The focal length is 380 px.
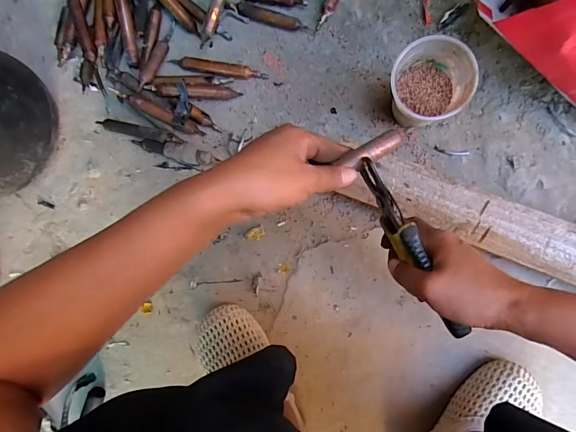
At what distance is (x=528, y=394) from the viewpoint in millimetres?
495

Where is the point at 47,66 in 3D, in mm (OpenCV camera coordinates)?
(-368, -228, 584)

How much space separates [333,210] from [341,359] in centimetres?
21.4

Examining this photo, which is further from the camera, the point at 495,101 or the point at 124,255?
the point at 495,101

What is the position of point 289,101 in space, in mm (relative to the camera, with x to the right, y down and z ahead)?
(2, -169, 565)

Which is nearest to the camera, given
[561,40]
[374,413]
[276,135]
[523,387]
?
[276,135]

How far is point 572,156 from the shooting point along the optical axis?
0.523 meters

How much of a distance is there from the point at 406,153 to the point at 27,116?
1.678 feet

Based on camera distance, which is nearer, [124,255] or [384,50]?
[124,255]

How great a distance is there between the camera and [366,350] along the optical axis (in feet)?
1.791

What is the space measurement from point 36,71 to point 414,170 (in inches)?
22.52

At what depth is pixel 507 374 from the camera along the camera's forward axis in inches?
19.71

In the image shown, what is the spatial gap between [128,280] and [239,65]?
0.400 metres

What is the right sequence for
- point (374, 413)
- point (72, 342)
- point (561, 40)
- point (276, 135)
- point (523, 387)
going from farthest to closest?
1. point (374, 413)
2. point (523, 387)
3. point (561, 40)
4. point (276, 135)
5. point (72, 342)

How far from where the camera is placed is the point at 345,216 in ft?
1.815

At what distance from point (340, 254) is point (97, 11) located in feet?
1.645

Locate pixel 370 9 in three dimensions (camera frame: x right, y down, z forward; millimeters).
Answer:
(118, -295, 546)

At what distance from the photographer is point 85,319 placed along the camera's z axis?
0.813ft

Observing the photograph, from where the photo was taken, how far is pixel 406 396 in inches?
21.37

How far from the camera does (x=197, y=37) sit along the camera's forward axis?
1.881 ft

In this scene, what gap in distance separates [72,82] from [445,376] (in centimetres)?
69.4

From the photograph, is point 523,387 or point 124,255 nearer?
point 124,255

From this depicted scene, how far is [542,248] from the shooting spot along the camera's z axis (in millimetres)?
479
